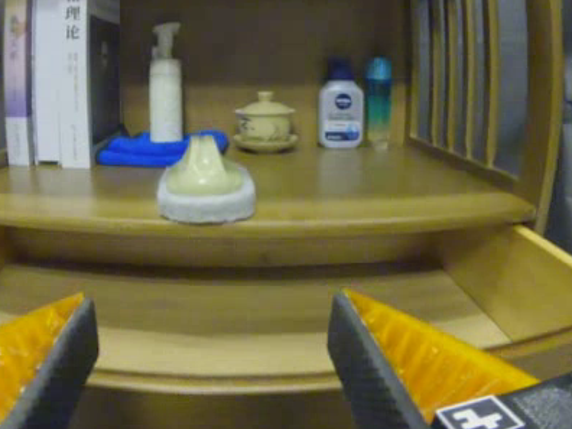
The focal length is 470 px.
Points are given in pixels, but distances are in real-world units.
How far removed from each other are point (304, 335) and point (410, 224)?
0.137 meters

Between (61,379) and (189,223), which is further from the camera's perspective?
(189,223)

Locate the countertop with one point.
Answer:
(386, 192)

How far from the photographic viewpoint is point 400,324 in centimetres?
13.6

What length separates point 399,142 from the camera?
0.669 meters

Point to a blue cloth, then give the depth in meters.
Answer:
(143, 149), 0.511 meters

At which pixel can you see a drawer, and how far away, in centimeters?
[213, 337], 37.4 centimeters

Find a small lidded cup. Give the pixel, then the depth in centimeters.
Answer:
[266,122], 57.3 centimeters

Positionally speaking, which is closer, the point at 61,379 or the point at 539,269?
the point at 61,379

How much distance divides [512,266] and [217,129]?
45.5cm

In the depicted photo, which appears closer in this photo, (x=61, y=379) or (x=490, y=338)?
(x=61, y=379)

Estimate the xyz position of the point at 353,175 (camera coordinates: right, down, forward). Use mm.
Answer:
(71, -45, 485)

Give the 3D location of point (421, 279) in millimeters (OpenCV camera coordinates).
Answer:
(142, 83, 475)

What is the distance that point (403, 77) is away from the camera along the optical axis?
2.089ft

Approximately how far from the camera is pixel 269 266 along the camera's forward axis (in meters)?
0.507

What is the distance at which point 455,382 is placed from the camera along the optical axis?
0.341 ft

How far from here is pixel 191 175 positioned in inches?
12.98

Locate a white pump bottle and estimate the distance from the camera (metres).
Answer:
[163,84], 0.573 metres

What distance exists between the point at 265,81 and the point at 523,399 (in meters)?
0.613

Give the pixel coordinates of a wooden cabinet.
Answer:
(516, 26)

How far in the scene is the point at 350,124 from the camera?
628 millimetres

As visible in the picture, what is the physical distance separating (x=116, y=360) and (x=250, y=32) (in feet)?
1.680

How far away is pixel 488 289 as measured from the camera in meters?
0.394
